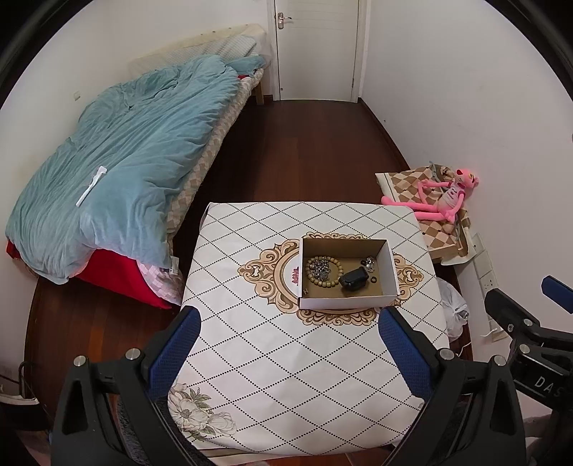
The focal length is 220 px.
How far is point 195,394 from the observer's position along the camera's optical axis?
315 mm

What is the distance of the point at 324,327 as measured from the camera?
392mm

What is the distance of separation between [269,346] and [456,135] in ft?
3.647

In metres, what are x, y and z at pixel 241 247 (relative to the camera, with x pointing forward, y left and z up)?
(0.494, 0.107, -0.010)

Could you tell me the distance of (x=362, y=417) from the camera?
11.31 inches

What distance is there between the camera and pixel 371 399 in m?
0.306

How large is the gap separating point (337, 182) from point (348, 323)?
1017mm

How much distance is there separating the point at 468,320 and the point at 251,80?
6.466 ft

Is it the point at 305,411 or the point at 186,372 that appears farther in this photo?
the point at 186,372

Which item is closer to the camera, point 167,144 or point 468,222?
point 167,144

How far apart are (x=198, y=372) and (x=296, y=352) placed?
19.1cm

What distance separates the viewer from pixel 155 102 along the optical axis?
0.983 meters

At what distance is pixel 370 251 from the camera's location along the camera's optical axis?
1.457 feet

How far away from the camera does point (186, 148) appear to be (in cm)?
60.2

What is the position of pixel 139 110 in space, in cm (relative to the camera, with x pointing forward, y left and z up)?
(93.6, 91.9, 81.6)

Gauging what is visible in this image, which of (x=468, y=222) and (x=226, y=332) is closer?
(x=226, y=332)

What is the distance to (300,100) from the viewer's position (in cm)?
203.9

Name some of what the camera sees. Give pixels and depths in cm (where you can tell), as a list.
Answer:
- door [317,46]
- worktop [272,358]: 36.0 cm
- wooden bead bracelet [323,269]
- bed [117,161]
- counter [250,358]: 36.0 cm
- cardboard box [388,265]: 39.7 cm
